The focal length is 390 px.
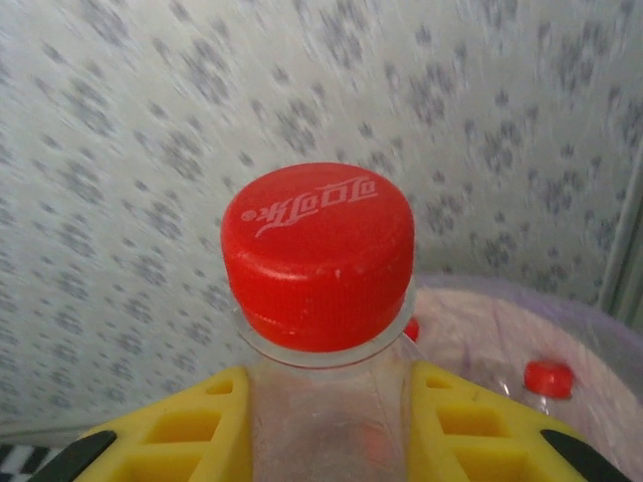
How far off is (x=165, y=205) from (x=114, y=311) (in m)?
0.215

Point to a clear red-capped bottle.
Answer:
(316,252)

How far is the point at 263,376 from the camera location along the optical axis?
8.1 centimetres

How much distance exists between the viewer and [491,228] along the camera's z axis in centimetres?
41.6

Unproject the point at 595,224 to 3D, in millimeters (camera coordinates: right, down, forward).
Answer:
(287, -18, 409)

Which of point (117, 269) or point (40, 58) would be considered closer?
point (40, 58)

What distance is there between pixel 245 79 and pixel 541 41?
23.3 centimetres

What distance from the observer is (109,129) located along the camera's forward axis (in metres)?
0.357

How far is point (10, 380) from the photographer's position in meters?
0.661

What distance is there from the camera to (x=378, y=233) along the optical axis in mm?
65

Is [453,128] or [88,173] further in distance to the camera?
[88,173]

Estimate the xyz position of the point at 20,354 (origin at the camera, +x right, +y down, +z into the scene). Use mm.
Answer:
(-474, 178, 609)

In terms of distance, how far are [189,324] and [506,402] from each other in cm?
52.8

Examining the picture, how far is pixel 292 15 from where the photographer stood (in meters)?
0.292

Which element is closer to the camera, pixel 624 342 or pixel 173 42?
pixel 624 342

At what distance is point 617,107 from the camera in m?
0.328

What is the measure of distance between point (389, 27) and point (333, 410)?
0.296 m

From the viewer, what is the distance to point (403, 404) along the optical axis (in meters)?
0.072
